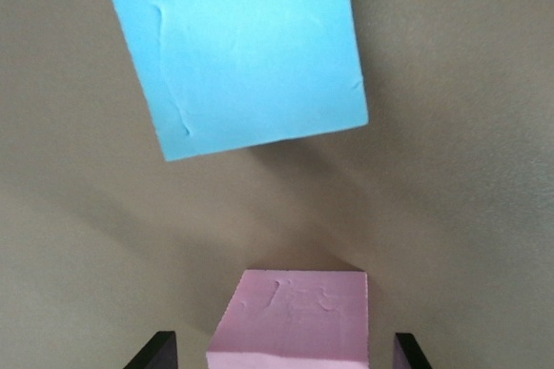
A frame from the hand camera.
Prompt: Reading the photo as a north-up map, which of the loose pink block at <296, 343> or the light blue cube at <247, 62> would you reach first when walking in from its northern edge?
Response: the light blue cube

Prompt: Suppose a radar at the camera lens pinged once. Would the echo off the loose pink block at <296, 343> arrive after the echo off the light blue cube at <247, 62>?
Response: yes

Prompt: If the only one of the light blue cube at <247, 62> and the loose pink block at <296, 343> left unmoved is the one nearest the lens, is the light blue cube at <247, 62> left unmoved?
Response: yes

